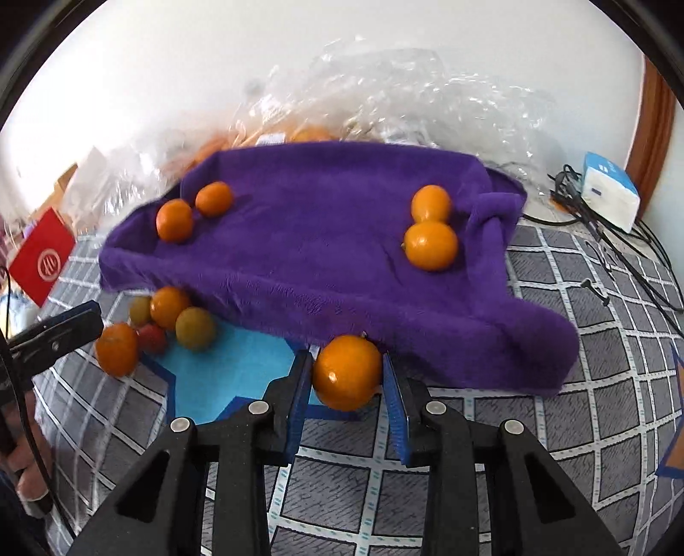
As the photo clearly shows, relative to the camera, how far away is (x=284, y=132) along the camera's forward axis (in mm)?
306

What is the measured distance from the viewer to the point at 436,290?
155 millimetres

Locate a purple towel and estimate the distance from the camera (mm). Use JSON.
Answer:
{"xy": [334, 240], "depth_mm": 195}

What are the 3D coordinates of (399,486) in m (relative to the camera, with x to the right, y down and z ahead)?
(0.024, 0.088, 0.093)

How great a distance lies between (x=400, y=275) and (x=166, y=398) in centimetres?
17.2

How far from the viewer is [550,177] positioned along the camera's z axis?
0.26 m

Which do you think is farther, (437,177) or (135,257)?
(437,177)

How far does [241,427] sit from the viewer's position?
6.6 centimetres

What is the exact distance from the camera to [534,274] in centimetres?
16.1

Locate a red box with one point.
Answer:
[41,257]

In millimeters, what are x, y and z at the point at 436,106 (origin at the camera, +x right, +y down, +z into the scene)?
(113, -233, 260)

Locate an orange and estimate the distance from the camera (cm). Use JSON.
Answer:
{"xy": [347, 371], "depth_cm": 10.2}

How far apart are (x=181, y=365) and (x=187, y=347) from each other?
0.055 feet

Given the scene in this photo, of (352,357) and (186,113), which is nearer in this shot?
(352,357)

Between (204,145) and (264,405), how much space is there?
40.9 cm

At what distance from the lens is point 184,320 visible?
5.45 inches

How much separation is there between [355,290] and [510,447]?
124 mm

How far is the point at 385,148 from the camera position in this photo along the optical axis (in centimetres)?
24.2

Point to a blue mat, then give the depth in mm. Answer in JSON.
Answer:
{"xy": [231, 368], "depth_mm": 140}

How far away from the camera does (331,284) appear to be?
0.17m

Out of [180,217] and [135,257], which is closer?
[135,257]
